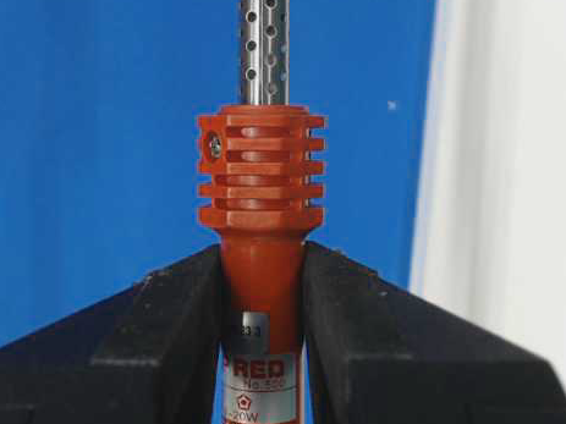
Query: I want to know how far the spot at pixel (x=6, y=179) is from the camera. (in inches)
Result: 11.3 in.
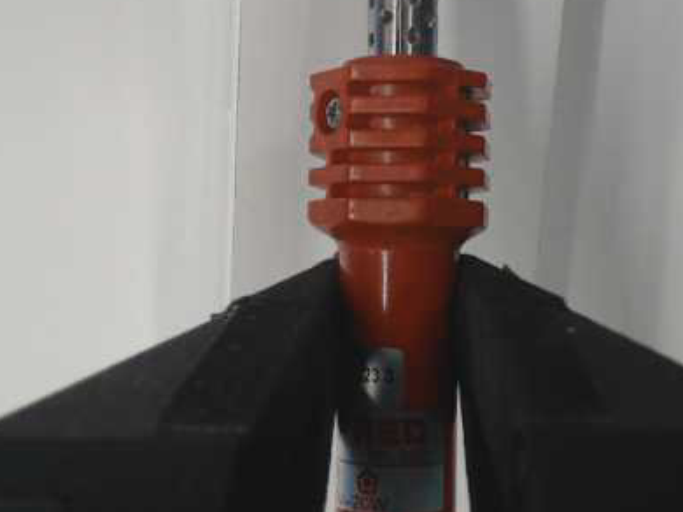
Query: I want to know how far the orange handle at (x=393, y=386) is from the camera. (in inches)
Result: 5.8 in.
